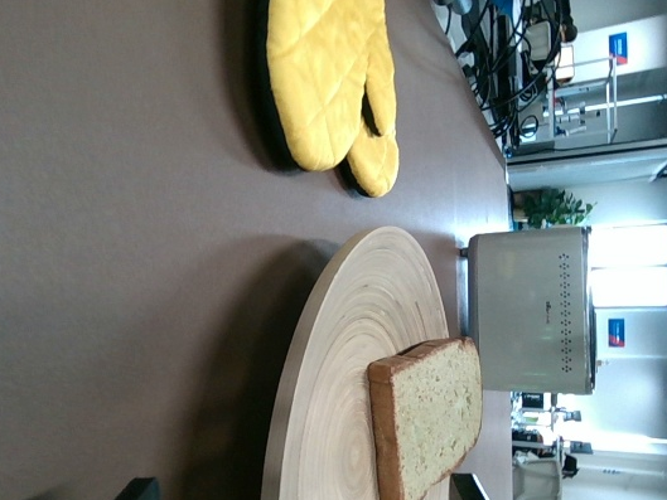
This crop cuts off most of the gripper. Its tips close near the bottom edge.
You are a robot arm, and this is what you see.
Measured from the fingertips, the plate near (x=334, y=408) is 5 inches away.
The gap from the gripper tips to the bread near (x=426, y=420) is around 9 inches.
